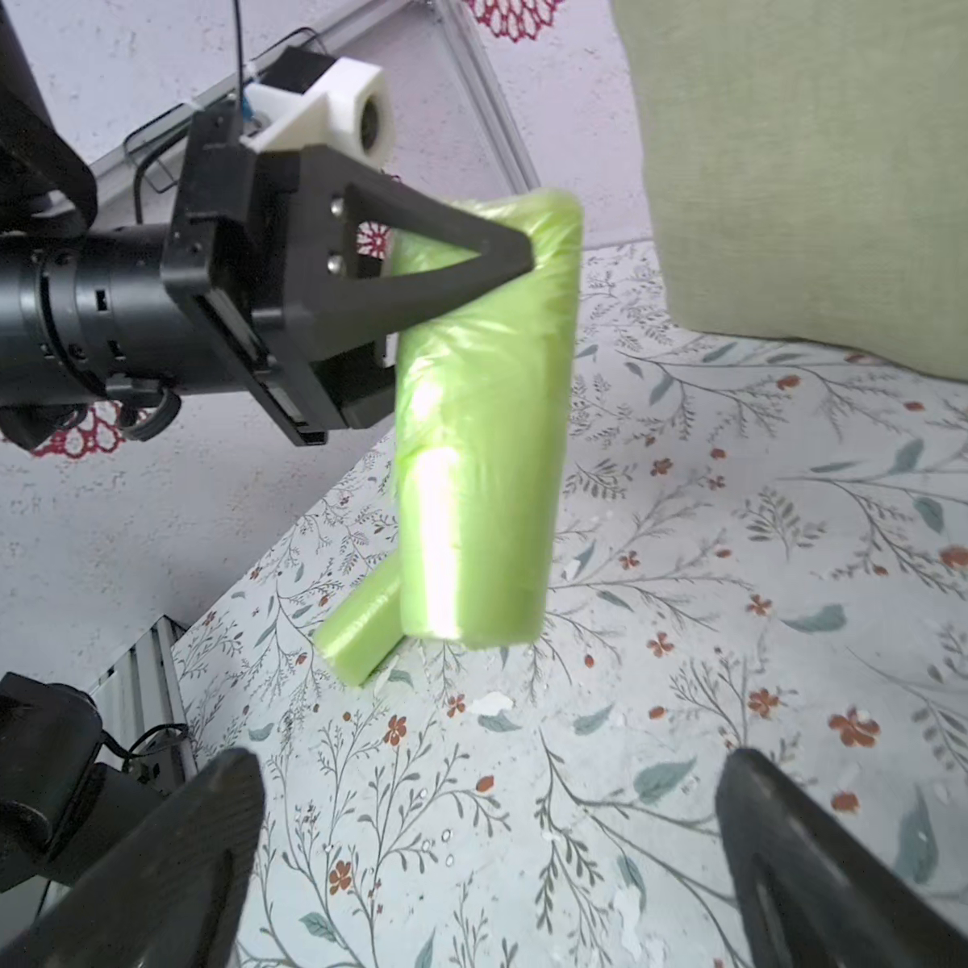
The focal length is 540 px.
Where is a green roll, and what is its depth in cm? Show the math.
Pixel: (486, 360)
Endpoints: (459, 641), (499, 201)
Apparent span = √((499 - 459)² + (641 - 201)²) = 442 px
Real span ≈ 13.8 cm
Depth = focal length × real span / apparent span = 540 × 13.8 / 442 = 16.9 cm
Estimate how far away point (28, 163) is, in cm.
16.0
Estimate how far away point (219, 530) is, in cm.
68.5
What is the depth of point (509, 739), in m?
0.310
